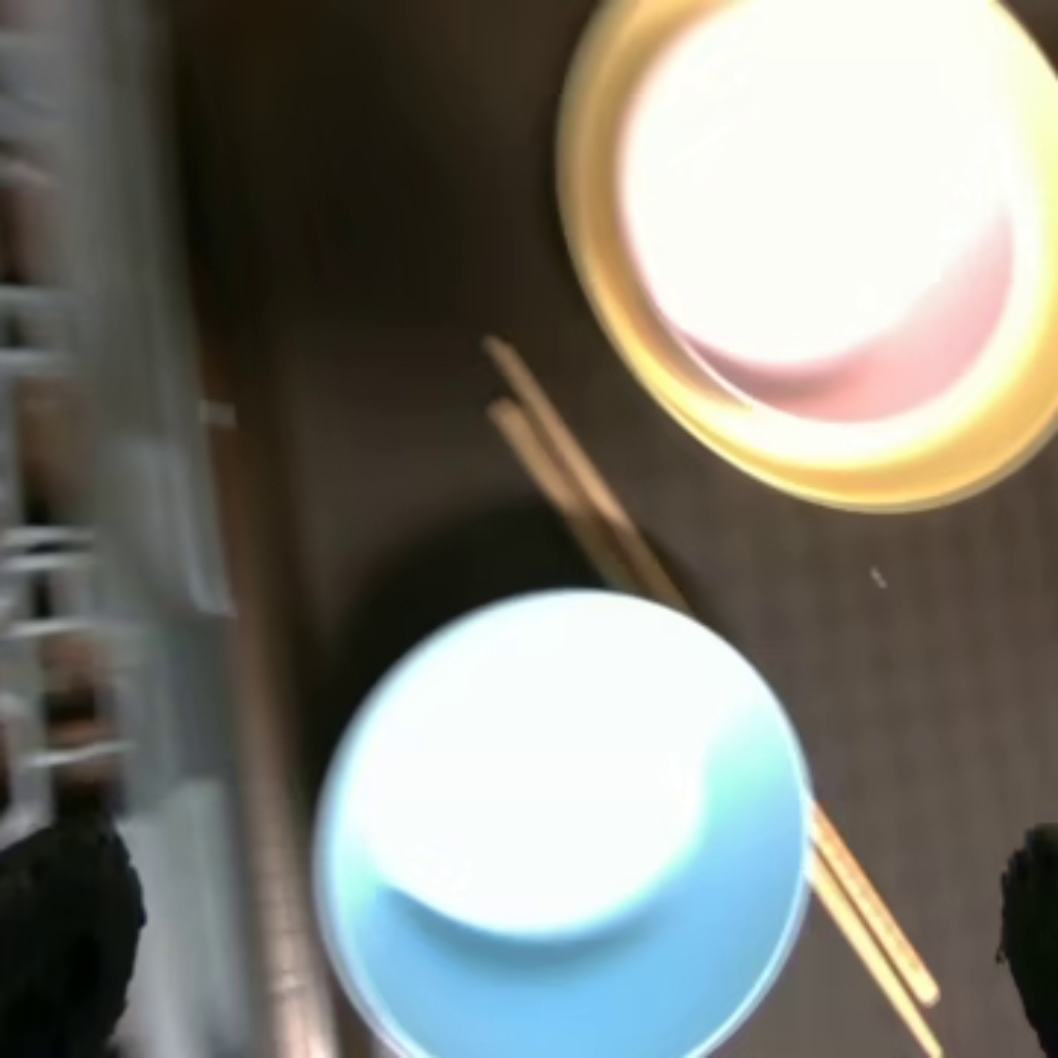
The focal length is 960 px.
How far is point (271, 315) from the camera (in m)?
0.259
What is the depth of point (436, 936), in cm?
25.3
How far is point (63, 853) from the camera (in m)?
0.086
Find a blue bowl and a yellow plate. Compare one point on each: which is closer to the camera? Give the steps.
Blue bowl: at (568, 794), depth ~ 27.1 cm
Yellow plate: at (912, 459), depth ~ 30.4 cm
Comparison: 27.1 < 30.4
Answer: blue bowl
